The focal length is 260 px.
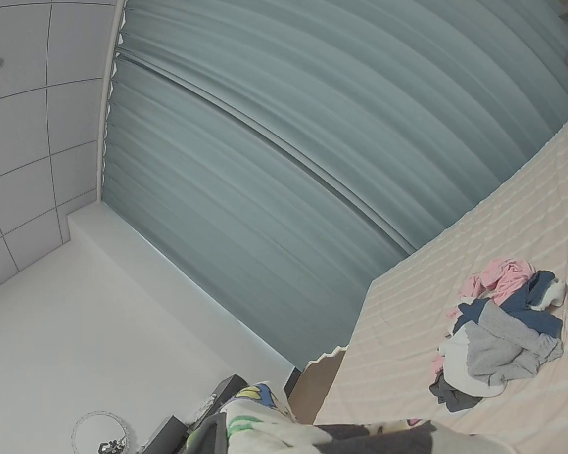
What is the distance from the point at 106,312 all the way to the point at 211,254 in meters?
1.252

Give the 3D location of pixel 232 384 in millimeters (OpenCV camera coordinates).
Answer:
(-406, 1370, 1945)

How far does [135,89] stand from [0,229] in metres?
1.680

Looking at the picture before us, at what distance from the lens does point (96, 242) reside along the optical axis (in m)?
2.123

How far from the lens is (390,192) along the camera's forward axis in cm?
143.2

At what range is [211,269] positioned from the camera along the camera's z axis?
224.4cm

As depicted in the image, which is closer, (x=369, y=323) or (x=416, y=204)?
(x=369, y=323)

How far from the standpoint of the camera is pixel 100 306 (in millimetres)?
2036

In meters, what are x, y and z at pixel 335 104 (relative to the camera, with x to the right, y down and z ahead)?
(0.284, -0.645, 1.355)

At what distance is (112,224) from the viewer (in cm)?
236.3

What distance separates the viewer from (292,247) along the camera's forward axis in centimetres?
184.0

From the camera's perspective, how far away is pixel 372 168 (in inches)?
55.90

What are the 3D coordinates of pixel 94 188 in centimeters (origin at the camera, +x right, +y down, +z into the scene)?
(-201.9, -52.1, 233.9)

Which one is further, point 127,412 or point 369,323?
point 127,412

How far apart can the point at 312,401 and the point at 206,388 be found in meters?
1.057

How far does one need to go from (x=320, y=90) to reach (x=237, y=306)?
73.76 inches

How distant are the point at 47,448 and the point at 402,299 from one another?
8.897ft

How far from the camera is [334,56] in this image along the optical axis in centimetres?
124.8

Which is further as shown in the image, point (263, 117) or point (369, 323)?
point (263, 117)

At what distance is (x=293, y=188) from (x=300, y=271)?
622 millimetres

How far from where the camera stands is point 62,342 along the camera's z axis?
159.9cm
